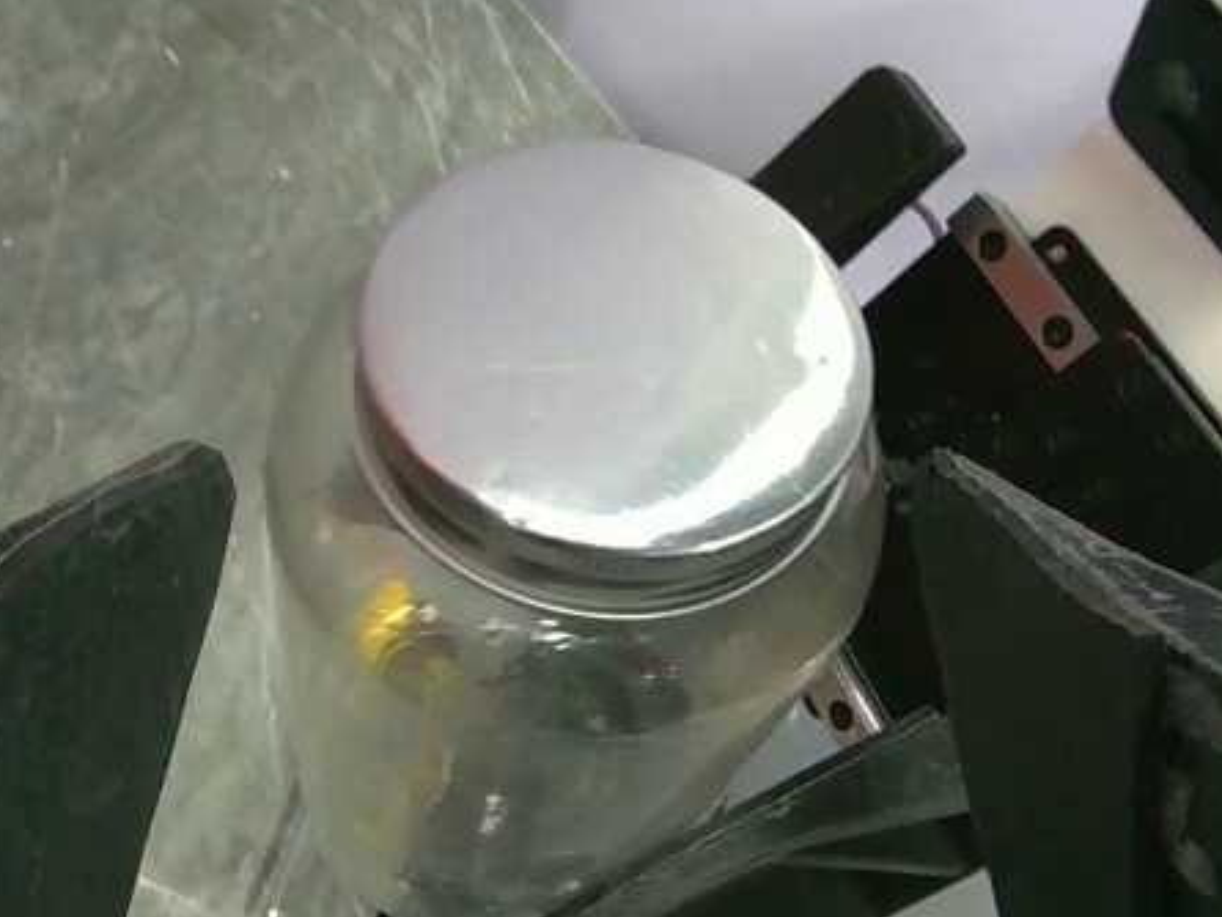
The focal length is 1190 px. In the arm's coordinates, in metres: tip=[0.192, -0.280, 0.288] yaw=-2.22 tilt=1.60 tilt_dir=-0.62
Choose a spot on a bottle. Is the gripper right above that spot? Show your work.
Bottle: at (572, 503)
Going straight down, the gripper lands at: (566, 470)
Error right in the picture ≈ -0.018 m
Error up in the picture ≈ -0.025 m
Picture right, in the arm's axes = (cos(yaw), sin(yaw)) = (cos(-2.22), sin(-2.22)) = (-0.605, -0.797)
Picture up, in the arm's axes = (-sin(yaw), cos(yaw)) = (0.797, -0.605)
Move = error right * picture right + error up * picture up = -0.018 * (-0.605, -0.797) + (-0.025) * (0.797, -0.605) = (-0.009, 0.029) m
New position = tip + move = (0.192, -0.280) + (-0.009, 0.029) = (0.183, -0.251) m
Distance to move = sqrt((-0.009)^2 + 0.029^2) = 0.030 m
Lined up (within 0.02 m)? 0.030 >= 0.02, so no
